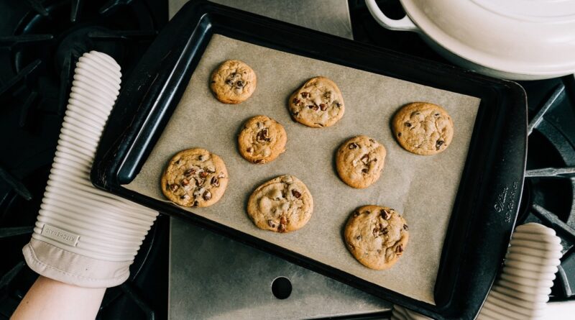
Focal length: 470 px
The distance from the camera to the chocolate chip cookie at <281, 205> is five hundred fifty-nine millimetres.
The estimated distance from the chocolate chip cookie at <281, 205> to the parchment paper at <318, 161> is seventy-three millimetres.
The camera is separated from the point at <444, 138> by five hundred sixty-nine millimetres.
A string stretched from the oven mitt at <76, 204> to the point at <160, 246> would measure one hundred twenty-seven millimetres.
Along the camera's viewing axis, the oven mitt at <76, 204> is five hundred seventy-two millimetres out.
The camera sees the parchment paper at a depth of five hundred eighty-five millimetres.
